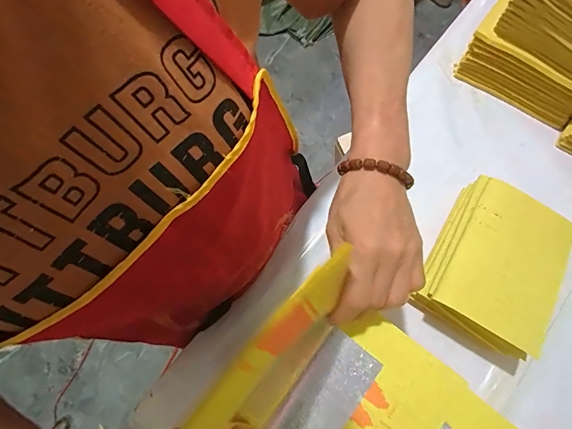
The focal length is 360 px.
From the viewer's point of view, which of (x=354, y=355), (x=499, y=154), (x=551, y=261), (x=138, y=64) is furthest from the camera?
(x=499, y=154)

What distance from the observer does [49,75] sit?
14.6 cm

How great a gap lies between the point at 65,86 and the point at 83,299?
0.110 metres

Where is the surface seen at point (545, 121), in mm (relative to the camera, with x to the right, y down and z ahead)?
(367, -131, 483)

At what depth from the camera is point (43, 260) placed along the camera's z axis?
0.582 ft

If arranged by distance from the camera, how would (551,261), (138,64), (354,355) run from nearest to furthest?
(138,64)
(354,355)
(551,261)

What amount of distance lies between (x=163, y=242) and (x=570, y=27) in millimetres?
476

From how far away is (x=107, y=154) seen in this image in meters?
0.174

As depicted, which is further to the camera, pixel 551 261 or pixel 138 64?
pixel 551 261

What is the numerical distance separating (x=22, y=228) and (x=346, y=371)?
23.3cm

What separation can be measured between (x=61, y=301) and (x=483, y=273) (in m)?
0.362

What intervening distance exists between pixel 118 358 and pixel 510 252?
138.5 centimetres

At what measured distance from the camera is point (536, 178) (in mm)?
463

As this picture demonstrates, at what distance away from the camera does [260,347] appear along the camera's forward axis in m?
0.253

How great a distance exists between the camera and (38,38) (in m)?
0.138

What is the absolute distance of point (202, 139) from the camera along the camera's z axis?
0.199 metres

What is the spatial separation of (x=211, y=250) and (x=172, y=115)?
10.9 centimetres

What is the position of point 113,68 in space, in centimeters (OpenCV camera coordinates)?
(-7.3, -6.2, 15.9)

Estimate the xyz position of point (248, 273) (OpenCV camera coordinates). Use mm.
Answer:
(-35, 57, 351)

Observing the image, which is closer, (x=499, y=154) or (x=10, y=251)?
(x=10, y=251)

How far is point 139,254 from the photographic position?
8.20 inches

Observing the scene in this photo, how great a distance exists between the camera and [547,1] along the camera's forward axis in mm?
376

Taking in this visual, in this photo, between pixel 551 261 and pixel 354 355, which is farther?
pixel 551 261
